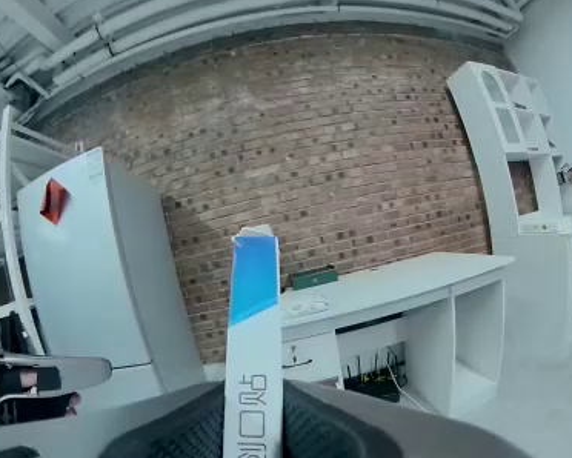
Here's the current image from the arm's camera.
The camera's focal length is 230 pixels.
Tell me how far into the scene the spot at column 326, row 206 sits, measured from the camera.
5.0ft

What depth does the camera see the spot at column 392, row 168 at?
5.3ft

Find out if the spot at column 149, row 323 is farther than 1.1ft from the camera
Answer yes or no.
yes

